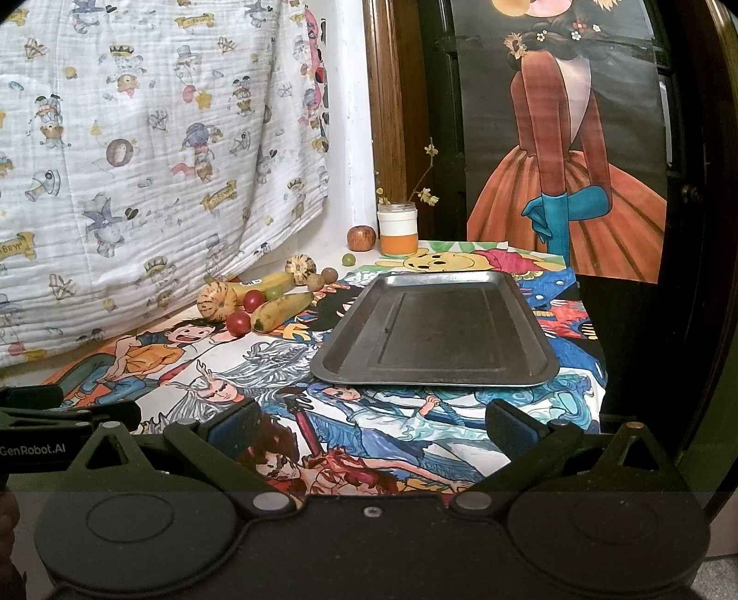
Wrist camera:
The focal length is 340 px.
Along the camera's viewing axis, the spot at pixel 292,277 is 532 millimetres out.
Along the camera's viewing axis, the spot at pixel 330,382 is 262 millimetres out.
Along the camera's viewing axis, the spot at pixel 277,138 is 564 millimetres out.
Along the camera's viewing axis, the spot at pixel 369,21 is 653 millimetres out.
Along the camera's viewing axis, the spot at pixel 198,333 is 396 millimetres out.
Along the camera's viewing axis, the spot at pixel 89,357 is 308 millimetres out.
